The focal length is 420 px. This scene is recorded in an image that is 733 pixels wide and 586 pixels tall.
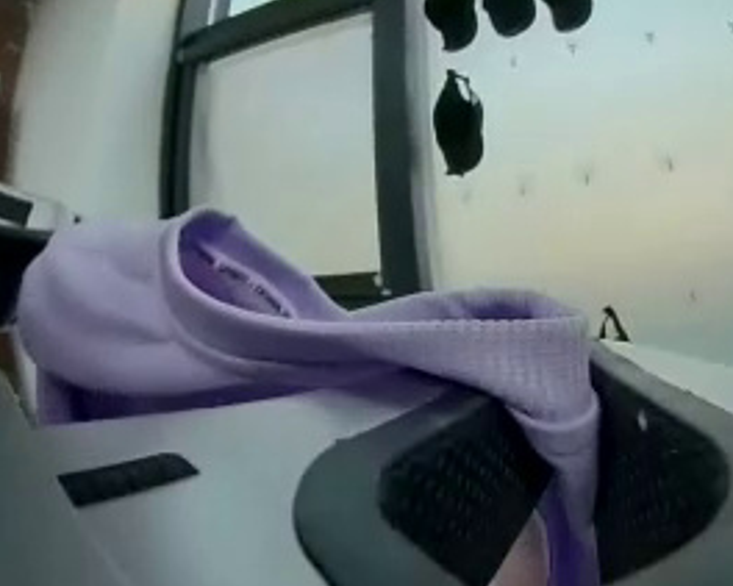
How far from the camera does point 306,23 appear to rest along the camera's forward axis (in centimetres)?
115.3

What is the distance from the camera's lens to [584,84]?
0.772 m

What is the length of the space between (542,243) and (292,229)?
690mm

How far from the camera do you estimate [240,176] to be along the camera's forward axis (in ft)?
4.461

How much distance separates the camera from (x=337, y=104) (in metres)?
1.119

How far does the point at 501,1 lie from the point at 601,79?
33.2 centimetres

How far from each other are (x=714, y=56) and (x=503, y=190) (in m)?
0.594

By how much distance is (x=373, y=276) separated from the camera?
107.7 cm

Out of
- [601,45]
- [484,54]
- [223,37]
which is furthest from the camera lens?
[223,37]

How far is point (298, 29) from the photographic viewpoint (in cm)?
118.4

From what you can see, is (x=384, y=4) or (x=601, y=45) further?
(x=384, y=4)

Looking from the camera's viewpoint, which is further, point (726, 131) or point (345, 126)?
point (345, 126)

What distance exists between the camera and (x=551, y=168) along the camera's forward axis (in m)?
0.855

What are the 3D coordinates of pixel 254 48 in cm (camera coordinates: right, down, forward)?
(-41.9, -73.5, 130.0)

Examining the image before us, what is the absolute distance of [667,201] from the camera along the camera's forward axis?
0.721m

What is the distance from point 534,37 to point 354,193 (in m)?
0.605

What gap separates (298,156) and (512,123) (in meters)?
0.616

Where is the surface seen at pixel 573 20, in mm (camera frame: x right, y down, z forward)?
(435, -618, 749)

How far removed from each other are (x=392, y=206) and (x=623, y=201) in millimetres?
526

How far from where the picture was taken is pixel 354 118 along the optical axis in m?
1.091

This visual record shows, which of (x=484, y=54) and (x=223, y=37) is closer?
(x=484, y=54)

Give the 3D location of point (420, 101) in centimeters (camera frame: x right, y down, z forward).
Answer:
(10.6, -45.5, 97.1)

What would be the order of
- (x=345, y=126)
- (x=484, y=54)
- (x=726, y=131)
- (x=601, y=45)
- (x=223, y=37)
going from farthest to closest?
1. (x=223, y=37)
2. (x=345, y=126)
3. (x=484, y=54)
4. (x=601, y=45)
5. (x=726, y=131)
